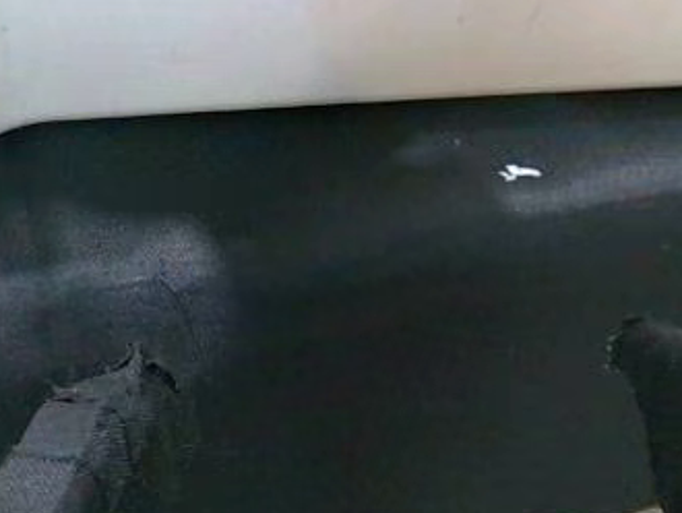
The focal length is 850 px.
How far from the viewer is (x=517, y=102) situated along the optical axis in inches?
8.89

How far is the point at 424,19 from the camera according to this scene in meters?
0.195

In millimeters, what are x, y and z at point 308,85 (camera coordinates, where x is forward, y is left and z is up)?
(204, 8, 41)

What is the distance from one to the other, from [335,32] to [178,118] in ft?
0.148

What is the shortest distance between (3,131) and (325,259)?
0.082 m

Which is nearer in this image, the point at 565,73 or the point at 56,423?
the point at 56,423

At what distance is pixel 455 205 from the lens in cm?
19.5

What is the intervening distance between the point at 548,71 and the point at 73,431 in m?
0.169

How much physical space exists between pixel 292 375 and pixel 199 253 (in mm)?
38

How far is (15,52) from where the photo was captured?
7.13 inches

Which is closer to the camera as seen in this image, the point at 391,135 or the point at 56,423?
the point at 56,423

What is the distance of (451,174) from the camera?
203 mm

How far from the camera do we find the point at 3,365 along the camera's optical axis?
6.76 inches

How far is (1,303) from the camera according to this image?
6.61 inches

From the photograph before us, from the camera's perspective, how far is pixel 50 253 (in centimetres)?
17.4

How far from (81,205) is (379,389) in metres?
0.082

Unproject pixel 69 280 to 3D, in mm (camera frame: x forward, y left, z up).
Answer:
(171, 55, -5)

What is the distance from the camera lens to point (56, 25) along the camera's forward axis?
0.179 meters

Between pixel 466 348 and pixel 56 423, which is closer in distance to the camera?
pixel 56 423

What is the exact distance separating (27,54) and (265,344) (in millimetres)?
81

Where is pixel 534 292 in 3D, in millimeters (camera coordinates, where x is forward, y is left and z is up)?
(206, -48, -9)
